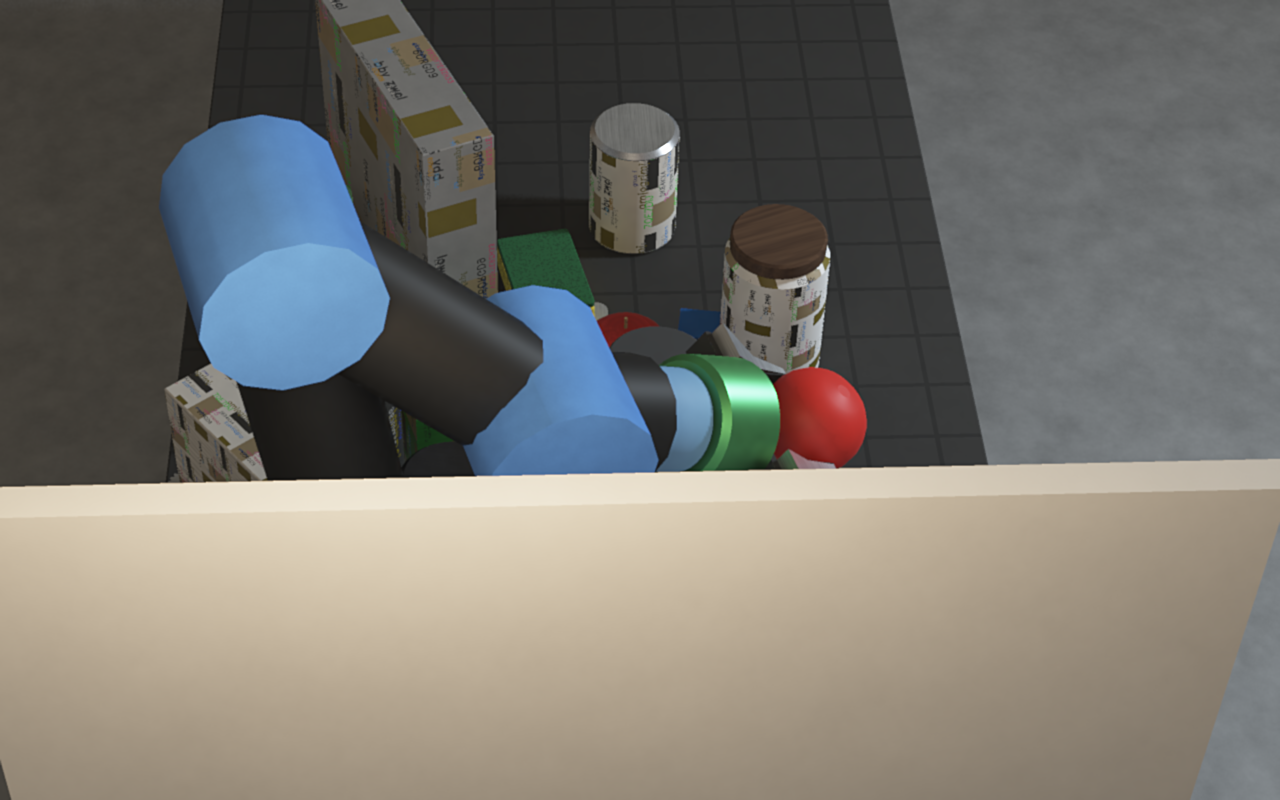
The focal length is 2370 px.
Question: From where this photo was taken, how far away is the box seen at 408,139?
(1) 5.6 feet
(2) 2.6 feet
Answer: (1)

Question: Range to the can seen at 633,178?
(1) 6.4 feet
(2) 10.5 feet
Answer: (1)

Question: Please tell me the depth of point 473,726 as seen from the camera.
(1) 4.2 feet
(2) 6.9 feet
Answer: (1)

Question: How far into the scene is point 1009,796, counting from the camera?
(1) 4.4 feet
(2) 2.9 feet
(3) 6.8 feet
(4) 10.4 feet
Answer: (1)

Question: Which is the more distant of point 750,338 and point 536,401?
(1) point 750,338
(2) point 536,401
Answer: (1)

Question: Depth of the jar seen at 777,284 from the viewer?
(1) 5.9 feet
(2) 3.8 feet
Answer: (1)

